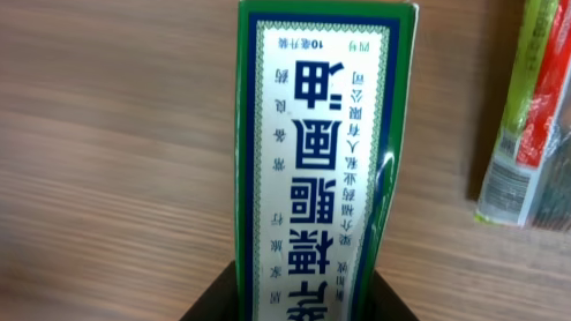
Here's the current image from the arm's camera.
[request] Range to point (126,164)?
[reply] about 22.9cm
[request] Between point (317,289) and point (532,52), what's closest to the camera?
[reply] point (317,289)
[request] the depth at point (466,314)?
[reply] about 23.7cm
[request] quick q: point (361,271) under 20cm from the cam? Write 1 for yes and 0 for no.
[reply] 1
